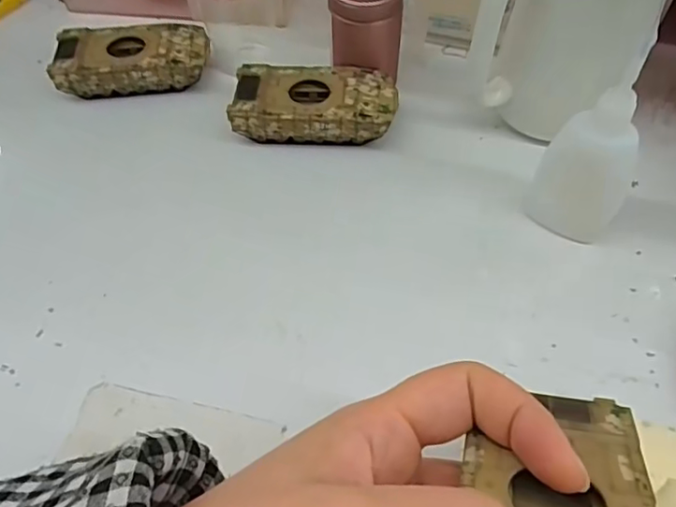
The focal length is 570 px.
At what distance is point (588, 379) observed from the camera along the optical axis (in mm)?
256

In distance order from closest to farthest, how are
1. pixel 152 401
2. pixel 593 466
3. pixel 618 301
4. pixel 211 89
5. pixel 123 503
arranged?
pixel 123 503 → pixel 593 466 → pixel 152 401 → pixel 618 301 → pixel 211 89

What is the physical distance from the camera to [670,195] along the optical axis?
0.320 metres

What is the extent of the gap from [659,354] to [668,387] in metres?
0.016

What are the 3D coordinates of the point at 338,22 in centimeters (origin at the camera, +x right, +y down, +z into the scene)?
(0.0, -13.8, 34.2)

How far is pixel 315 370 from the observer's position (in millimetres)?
260

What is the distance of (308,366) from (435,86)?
21.8cm

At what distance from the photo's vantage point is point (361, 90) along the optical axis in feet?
1.126

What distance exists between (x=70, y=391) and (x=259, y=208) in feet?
0.430

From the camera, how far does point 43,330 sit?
27.4 cm

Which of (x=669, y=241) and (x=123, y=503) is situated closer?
(x=123, y=503)

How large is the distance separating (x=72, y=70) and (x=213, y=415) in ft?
0.788

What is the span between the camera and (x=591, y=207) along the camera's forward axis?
0.930ft

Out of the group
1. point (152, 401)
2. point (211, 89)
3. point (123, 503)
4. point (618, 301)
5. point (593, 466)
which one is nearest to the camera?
point (123, 503)

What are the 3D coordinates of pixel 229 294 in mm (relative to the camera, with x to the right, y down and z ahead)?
(-54, 20, 287)

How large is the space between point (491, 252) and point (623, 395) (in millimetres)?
90

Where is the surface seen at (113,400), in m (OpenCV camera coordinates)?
(-0.099, 0.065, 0.253)

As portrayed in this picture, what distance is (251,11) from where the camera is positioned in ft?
1.233

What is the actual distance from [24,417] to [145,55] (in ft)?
0.751

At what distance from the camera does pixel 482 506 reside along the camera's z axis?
11.7 cm

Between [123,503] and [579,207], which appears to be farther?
[579,207]

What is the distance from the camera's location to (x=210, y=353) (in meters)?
0.268
